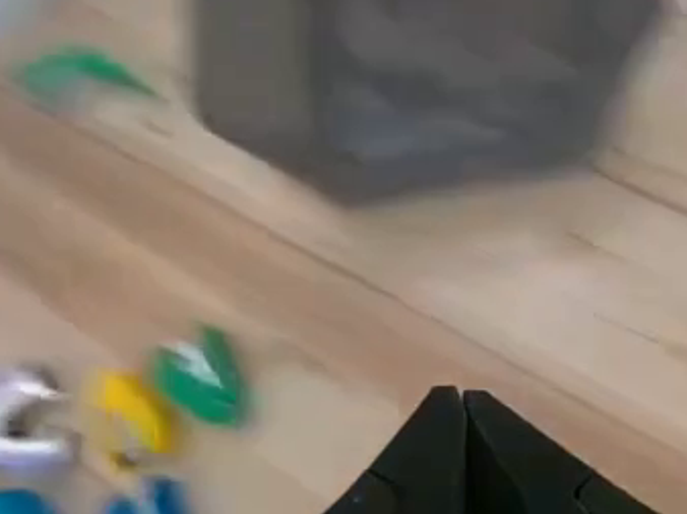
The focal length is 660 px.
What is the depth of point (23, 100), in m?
0.324
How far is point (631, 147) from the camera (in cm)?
24.5
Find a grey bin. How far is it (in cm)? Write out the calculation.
Location: (413, 55)
Opposite edges: (196, 68), (627, 68)
Size in the image = 627 - 196 = 431 px
Physical size ≈ 18.8 cm
Depth = focal length × physical size / size in the image = 660 × 18.8 / 431 = 28.8 cm
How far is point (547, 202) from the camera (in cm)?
24.9
